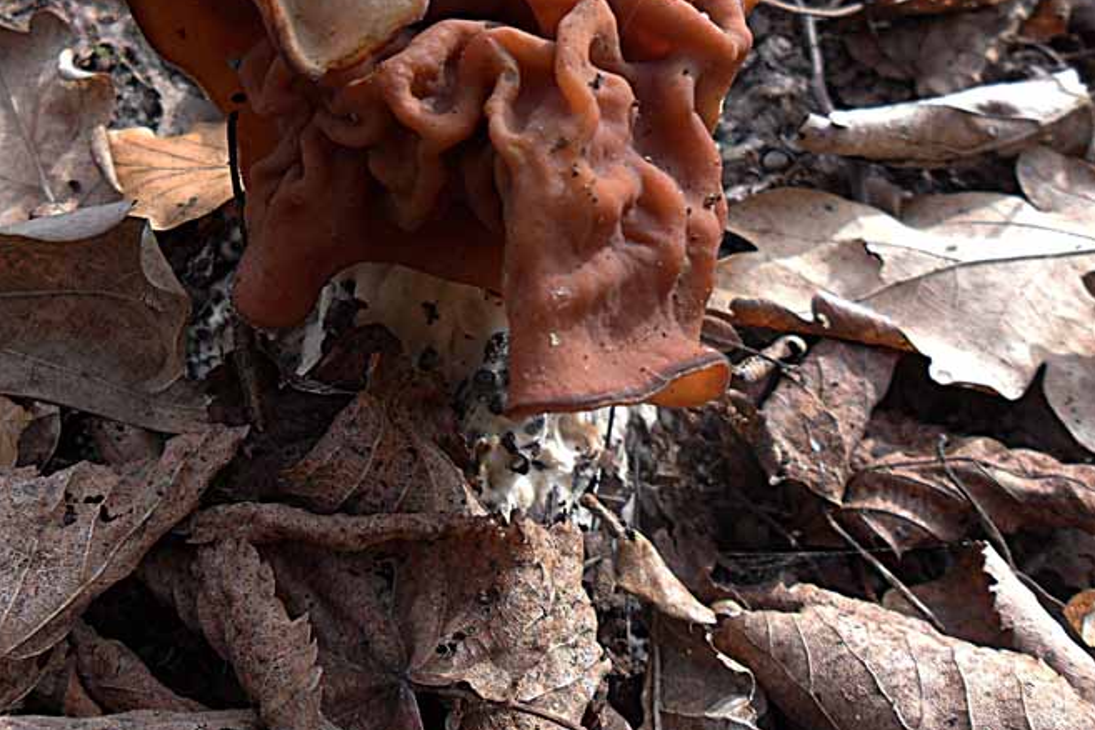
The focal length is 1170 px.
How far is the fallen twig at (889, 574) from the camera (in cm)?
22.6
